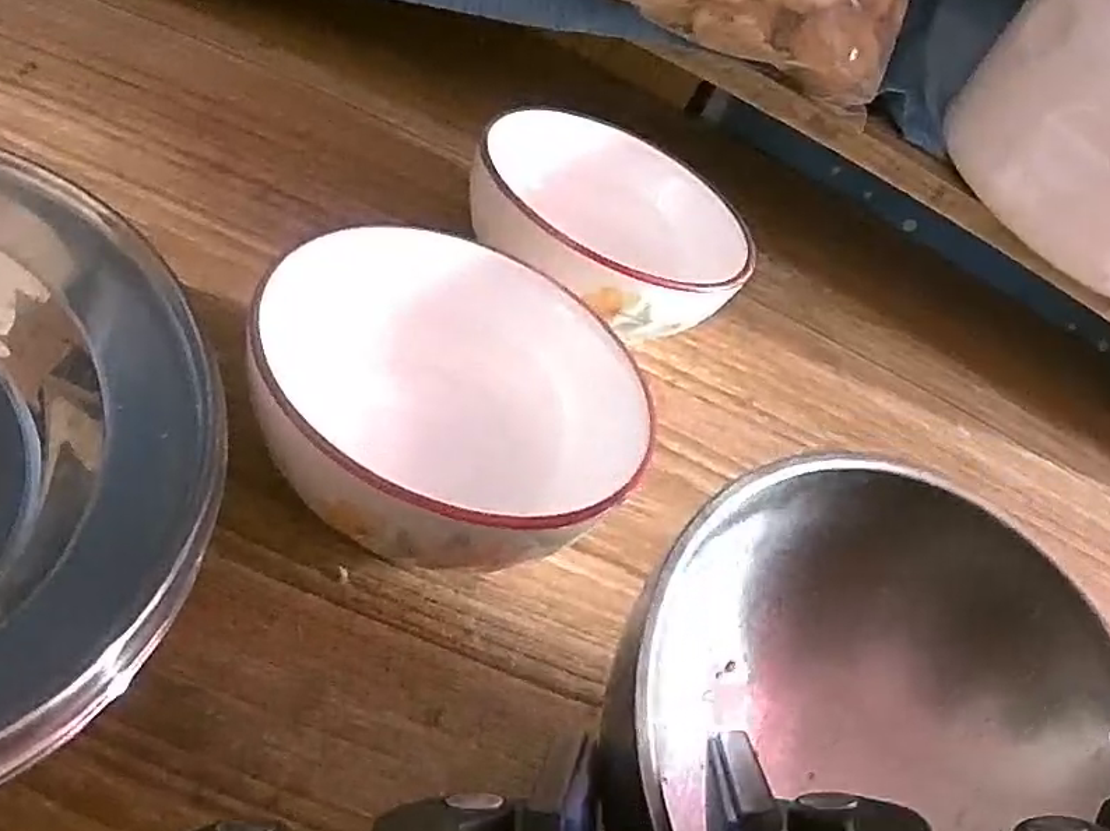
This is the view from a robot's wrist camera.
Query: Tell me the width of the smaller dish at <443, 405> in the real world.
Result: 8.2 cm
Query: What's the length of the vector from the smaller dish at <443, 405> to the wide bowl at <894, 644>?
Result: 11.1 cm
